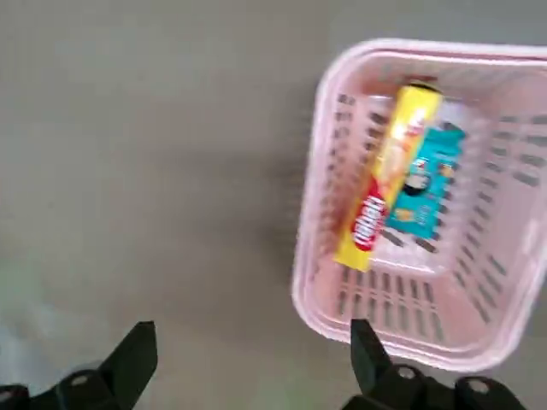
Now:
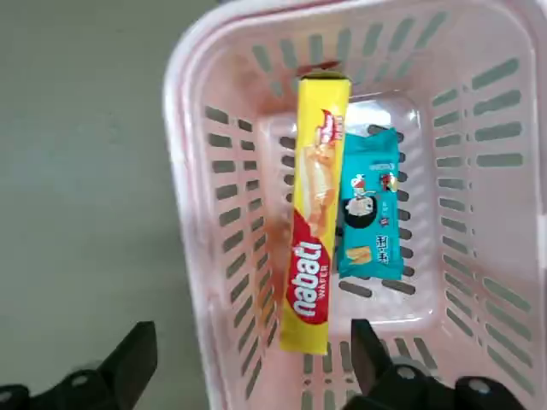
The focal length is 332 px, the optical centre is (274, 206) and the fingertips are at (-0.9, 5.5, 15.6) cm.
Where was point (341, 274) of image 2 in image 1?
[384, 224]
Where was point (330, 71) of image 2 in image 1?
[429, 84]
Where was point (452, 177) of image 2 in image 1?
[492, 178]
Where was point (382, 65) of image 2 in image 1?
[469, 86]
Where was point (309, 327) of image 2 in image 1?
[359, 251]
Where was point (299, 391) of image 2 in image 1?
[338, 289]
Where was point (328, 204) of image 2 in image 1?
[398, 177]
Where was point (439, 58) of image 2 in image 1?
[513, 93]
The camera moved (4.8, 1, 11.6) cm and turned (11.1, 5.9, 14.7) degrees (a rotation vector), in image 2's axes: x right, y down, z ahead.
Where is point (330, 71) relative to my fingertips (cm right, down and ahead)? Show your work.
Same point in image 1: (429, 84)
Lens distortion: small
Corrected for the turn = (429, 84) rotated by (-11.1, -5.9, -14.7) degrees = (358, 128)
Shift in y = 128 - 71 = 57 px
Pixels from centre = 128 - 206 = -78 px
Depth = (focal length * move down - pixels from centre * move ahead) / shift = (332 * 1 - (-78) * 11.6) / 57 = (332 - (-904.8)) / 57 = 1236.8 / 57 = 21.7 cm
Right of the camera = (x - centre x) * depth / focal length = (330 - 274) * 21.7 / 332 = 3.7 cm
Down from the camera = (y - centre y) * depth / focal length = (71 - 206) * 21.7 / 332 = -8.8 cm
Offset = (right, down, depth) - fingertips = (3.7, -8.8, 21.7) - (-0.9, 5.5, 15.6) = (4.6, -14.3, 6.1) cm
Would the fingertips close on that exact spot? no
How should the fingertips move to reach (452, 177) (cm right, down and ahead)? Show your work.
Same point in image 1: (492, 178)
Lens distortion: small
Corrected for the turn = (492, 178) rotated by (-11.1, -5.9, -14.7) degrees = (439, 195)
Shift in y = 195 - 177 = 18 px
Pixels from centre = 195 - 206 = -11 px
Depth = (focal length * move down - pixels from centre * move ahead) / shift = (332 * 1 - (-11) * 11.6) / 18 = (332 - (-127.6)) / 18 = 459.6 / 18 = 25.5 cm
Right of the camera = (x - centre x) * depth / focal length = (452 - 274) * 25.5 / 332 = 13.7 cm
Down from the camera = (y - centre y) * depth / focal length = (177 - 206) * 25.5 / 332 = -2.2 cm
Offset = (right, down, depth) - fingertips = (13.7, -2.2, 25.5) - (-0.9, 5.5, 15.6) = (14.6, -7.7, 9.9) cm
Would the fingertips close on that exact spot? no
